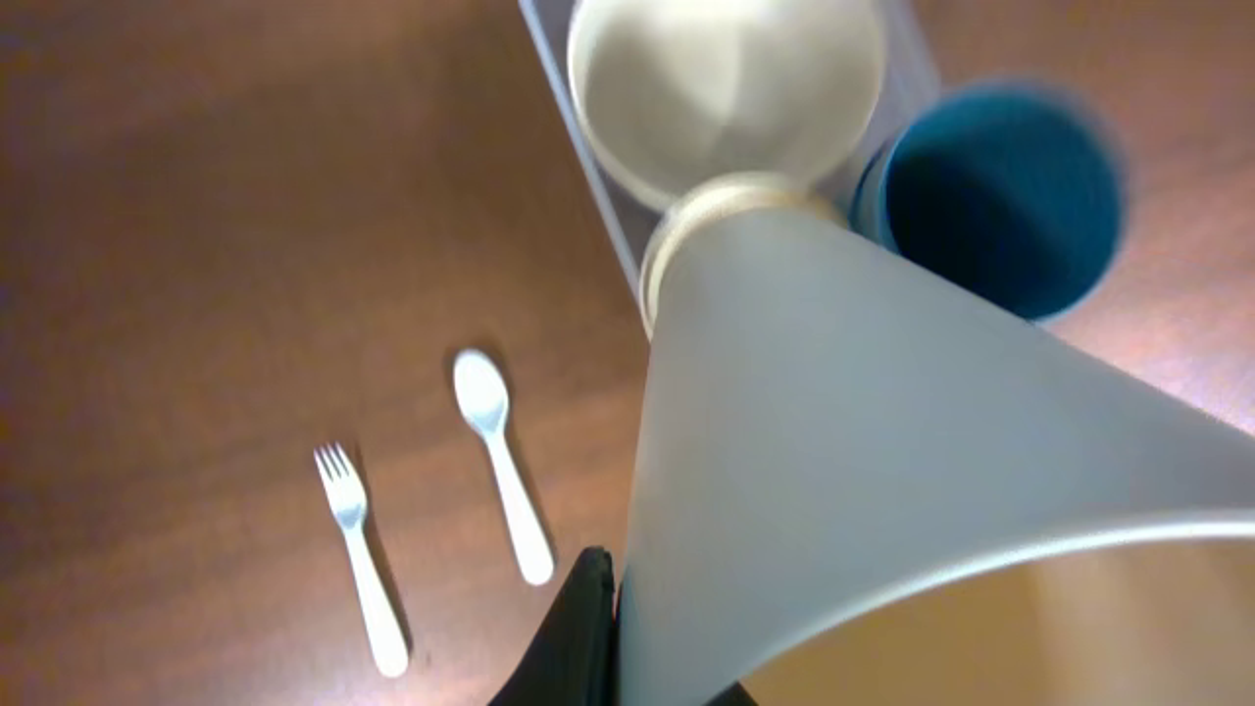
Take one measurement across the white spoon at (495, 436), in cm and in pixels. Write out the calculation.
Physical span: about 16.8 cm
Edge pixels: (466, 349), (544, 584)
Apparent span = sqrt((544 - 466)^2 + (584 - 349)^2) = 248 px
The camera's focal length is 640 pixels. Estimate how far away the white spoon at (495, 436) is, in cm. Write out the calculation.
Distance = focal length * physical span / apparent span = 640 * 16.8 / 248 = 43.4 cm
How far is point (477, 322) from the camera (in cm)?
43.8
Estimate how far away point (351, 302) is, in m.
0.440
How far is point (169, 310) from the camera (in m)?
0.444
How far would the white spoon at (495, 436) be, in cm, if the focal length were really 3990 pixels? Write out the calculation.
Distance = focal length * physical span / apparent span = 3990 * 16.8 / 248 = 270.3 cm
